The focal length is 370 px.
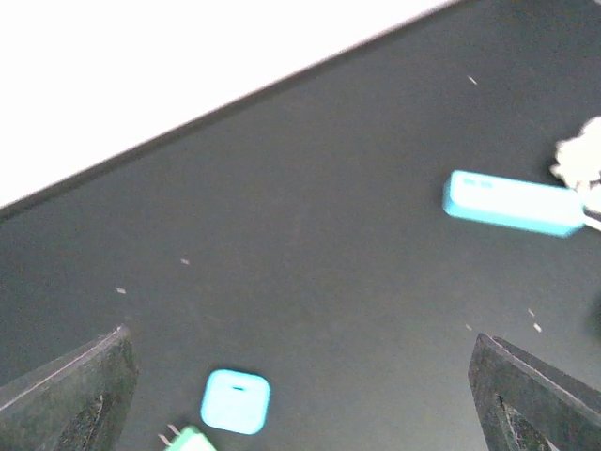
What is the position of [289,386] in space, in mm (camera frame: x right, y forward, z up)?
(-13, 409, -176)

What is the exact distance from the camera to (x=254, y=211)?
500 millimetres

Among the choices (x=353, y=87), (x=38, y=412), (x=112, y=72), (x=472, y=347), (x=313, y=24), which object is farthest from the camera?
(x=353, y=87)

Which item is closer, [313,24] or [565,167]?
[565,167]

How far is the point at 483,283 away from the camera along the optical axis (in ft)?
1.475

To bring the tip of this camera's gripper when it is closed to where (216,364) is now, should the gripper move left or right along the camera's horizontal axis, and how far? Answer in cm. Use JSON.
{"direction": "left", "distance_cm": 9.8}

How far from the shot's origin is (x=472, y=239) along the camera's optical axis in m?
0.474

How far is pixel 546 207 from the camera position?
0.453 metres

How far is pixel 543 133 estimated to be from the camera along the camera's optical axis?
21.13 inches

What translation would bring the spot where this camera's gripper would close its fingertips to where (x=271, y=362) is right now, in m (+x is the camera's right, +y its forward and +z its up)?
(-0.034, 0.325, -0.120)

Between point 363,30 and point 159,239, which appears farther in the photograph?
point 363,30

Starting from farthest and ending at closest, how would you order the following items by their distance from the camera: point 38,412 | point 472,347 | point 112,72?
point 112,72 > point 472,347 > point 38,412

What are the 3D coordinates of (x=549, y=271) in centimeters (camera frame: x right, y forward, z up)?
(30.9, 45.3, -5.3)

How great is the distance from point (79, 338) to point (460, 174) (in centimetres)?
51.6

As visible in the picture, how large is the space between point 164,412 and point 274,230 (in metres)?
0.246

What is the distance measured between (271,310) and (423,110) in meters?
0.375

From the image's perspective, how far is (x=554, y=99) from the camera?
563 millimetres

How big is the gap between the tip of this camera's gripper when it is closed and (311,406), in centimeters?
34.5

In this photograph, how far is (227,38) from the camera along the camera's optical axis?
0.494 metres

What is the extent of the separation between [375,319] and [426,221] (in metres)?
0.150

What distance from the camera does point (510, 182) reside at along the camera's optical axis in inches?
18.43

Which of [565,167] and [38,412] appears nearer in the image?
[38,412]

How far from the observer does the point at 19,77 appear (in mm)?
405

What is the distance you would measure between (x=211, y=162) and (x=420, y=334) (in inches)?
14.30

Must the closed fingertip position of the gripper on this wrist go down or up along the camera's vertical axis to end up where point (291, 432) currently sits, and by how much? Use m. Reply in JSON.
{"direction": "down", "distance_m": 0.185}

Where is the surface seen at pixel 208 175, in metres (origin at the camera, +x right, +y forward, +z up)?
(-0.132, 0.526, 0.076)

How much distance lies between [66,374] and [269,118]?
53.0 centimetres
